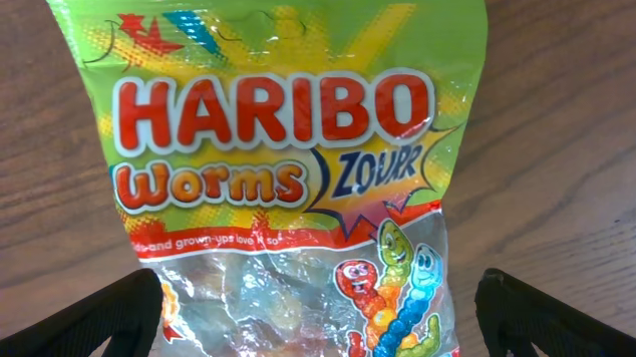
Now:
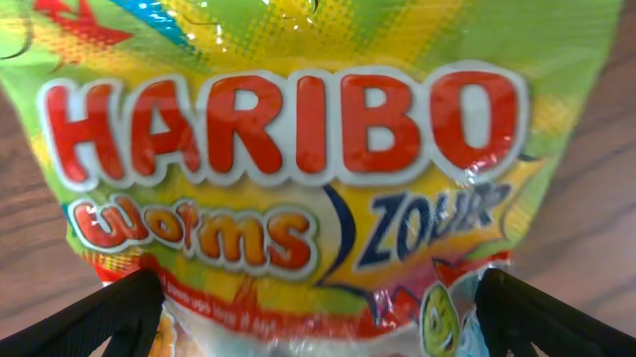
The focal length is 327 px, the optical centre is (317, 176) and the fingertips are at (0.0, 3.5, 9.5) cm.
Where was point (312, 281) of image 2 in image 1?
[304, 208]
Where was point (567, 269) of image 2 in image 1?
[481, 218]
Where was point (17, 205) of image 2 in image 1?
[83, 178]
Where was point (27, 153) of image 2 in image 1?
[93, 141]
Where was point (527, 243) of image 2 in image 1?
[451, 199]
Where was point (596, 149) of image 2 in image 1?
[493, 132]
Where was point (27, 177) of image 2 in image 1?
[92, 158]
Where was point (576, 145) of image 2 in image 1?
[478, 129]
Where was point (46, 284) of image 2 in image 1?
[100, 239]
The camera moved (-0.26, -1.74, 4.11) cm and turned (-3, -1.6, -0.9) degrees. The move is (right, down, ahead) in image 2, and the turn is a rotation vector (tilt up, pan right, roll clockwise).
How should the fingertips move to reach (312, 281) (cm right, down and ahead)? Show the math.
In image 1: (304, 208)
Lens distortion: small
With the camera's turn undone = (304, 208) rotated by (3, 1.6, 0.9) degrees = (313, 191)
Parallax in y = 191 - 281 = -90 px
Pixels from centre = 191 - 176 = 15 px
Depth = (focal length × move down - pixels from centre × move ahead) / parallax = (327 × (-1.74) - 15 × 4.11) / (-90) = (-568.98 - 61.65) / (-90) = -630.63 / (-90) = 7.0 cm
Right of the camera = (x - centre x) × depth / focal length = (312 - 317) × 7.0 / 327 = -0.1 cm
Down from the camera = (y - centre y) × depth / focal length = (281 - 176) × 7.0 / 327 = 2.2 cm
Offset = (right, down, depth) - fingertips = (-0.1, 2.2, 7.0) - (0.0, 3.5, 9.5) = (-0.1, -1.3, -2.5) cm
Between the fingers? no
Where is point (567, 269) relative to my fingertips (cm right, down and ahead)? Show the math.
In image 1: (481, 218)
Lens distortion: small
With the camera's turn undone = (481, 218) rotated by (3, 1.6, 0.9) degrees = (491, 204)
Parallax in x = 491 - 567 = -76 px
Pixels from centre = 491 - 317 = 174 px
Depth = (focal length × move right - pixels from centre × move ahead) / parallax = (327 × (-0.26) - 174 × 4.11) / (-76) = (-85.02 - 715.14) / (-76) = -800.16 / (-76) = 10.5 cm
Right of the camera ≈ 8.2 cm
Down from the camera ≈ 3.0 cm
Offset = (right, down, depth) - fingertips = (8.2, 3.0, 10.5) - (0.0, 3.5, 9.5) = (8.2, -0.5, 1.0) cm
Between the fingers? no
